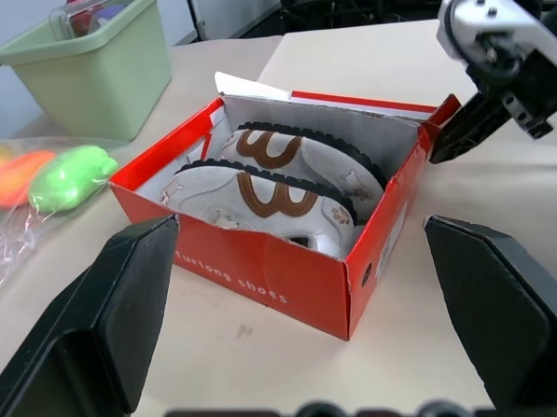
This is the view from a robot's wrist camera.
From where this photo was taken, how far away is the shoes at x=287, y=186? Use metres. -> Close to 0.272m.
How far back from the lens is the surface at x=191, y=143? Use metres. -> 0.354m or so.
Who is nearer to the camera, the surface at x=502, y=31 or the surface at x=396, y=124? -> The surface at x=502, y=31 is closer.
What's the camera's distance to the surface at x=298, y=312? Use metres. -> It's about 0.248m away.
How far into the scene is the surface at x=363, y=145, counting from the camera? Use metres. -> It's 0.308m away.
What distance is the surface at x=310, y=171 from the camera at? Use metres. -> That's 0.295m.
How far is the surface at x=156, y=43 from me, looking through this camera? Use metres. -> Roughly 0.587m.
